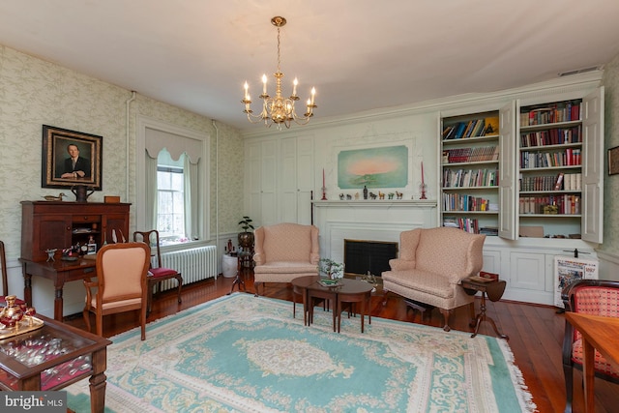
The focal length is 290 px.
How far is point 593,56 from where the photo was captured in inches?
124

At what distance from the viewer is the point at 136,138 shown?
4215 mm

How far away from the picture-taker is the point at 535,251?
3924 mm

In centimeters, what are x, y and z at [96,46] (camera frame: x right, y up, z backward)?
(-219, 164, -296)

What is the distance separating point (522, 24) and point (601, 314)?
2449mm

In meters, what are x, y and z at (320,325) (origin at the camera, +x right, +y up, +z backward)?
(0.12, -1.32, -3.20)

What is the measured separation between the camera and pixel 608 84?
340cm

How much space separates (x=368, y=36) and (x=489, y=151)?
8.84ft

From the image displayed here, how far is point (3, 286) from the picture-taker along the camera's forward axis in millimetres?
2865

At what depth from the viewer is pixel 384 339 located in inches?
112

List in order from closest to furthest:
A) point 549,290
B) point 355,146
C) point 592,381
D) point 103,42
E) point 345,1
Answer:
point 592,381 < point 345,1 < point 103,42 < point 549,290 < point 355,146

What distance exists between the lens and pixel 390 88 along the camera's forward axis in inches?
158

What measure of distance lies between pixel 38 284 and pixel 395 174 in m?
5.00

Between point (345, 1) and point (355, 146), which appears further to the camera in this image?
point (355, 146)

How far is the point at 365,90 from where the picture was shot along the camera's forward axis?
4078 mm

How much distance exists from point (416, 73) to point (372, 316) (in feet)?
9.91

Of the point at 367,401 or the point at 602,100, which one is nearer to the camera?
the point at 367,401

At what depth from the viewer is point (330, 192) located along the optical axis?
543 centimetres

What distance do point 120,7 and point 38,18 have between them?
32.7 inches

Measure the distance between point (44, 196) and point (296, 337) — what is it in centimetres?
317

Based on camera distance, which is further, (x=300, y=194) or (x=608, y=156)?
(x=300, y=194)

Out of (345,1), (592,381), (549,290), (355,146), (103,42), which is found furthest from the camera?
(355,146)

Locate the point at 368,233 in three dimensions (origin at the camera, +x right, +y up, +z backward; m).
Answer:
(1.04, -0.47, -5.04)
